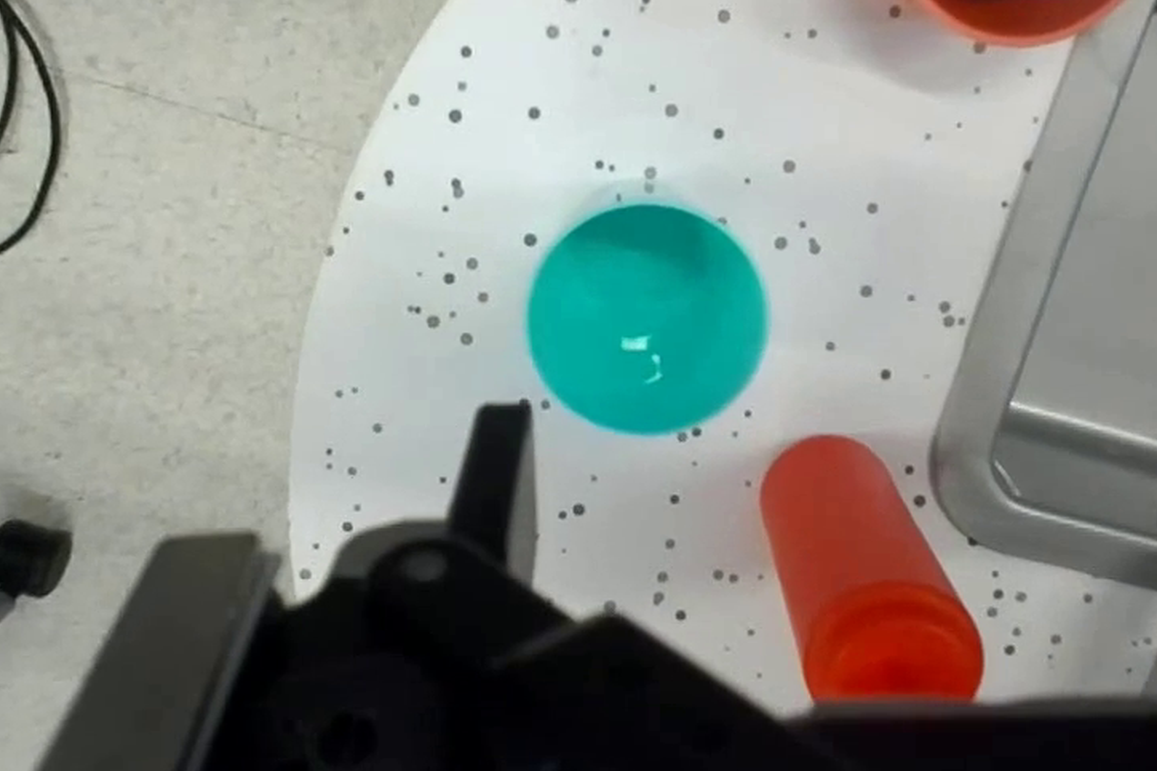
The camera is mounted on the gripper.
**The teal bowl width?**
Around 1.9 inches across.

